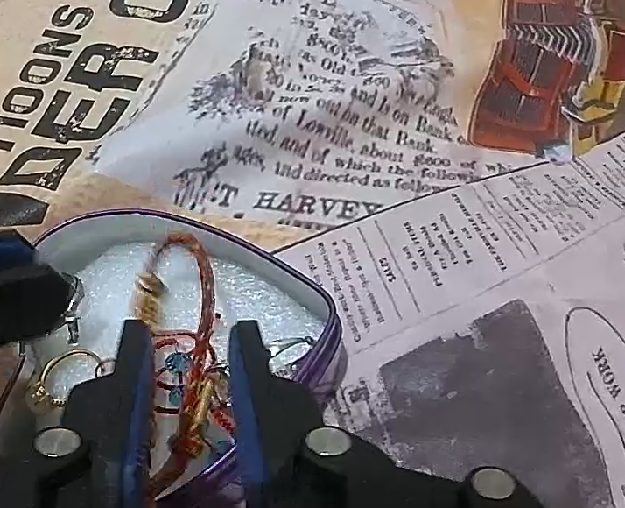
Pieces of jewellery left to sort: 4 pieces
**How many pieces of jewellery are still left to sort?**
There are 4 pieces left to sort.

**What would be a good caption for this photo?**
A gripper reaches into an open container of jewellery on a newspaper-print surface.

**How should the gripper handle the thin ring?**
Gently, with a light grip

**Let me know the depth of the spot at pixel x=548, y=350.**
16.2 cm

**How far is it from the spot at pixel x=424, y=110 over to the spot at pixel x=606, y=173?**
9.0 cm

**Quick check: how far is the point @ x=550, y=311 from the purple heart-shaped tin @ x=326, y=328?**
8.3 cm

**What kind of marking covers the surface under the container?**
Printed newspaper-style text and pictures

